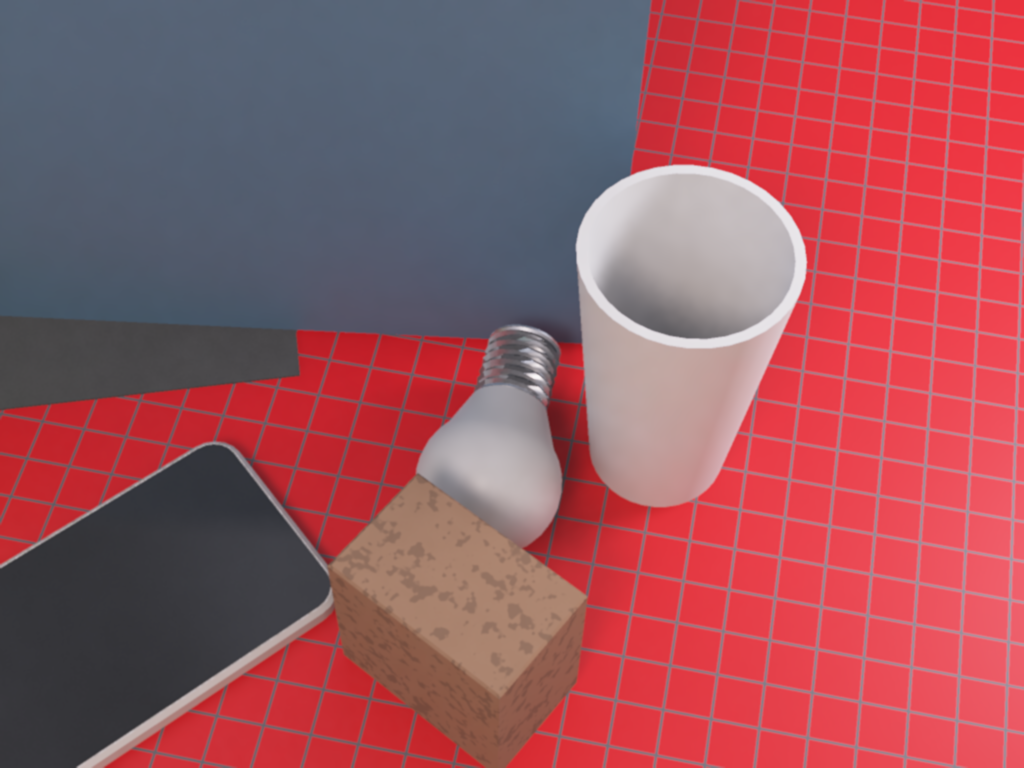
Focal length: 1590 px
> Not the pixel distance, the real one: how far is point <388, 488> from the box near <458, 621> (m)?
~0.105m
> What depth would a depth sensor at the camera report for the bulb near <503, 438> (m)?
~0.498m
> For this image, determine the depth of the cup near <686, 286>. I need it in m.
~0.513m
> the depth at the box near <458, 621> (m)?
~0.444m
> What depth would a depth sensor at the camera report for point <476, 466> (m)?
~0.493m
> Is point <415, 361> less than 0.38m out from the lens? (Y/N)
N
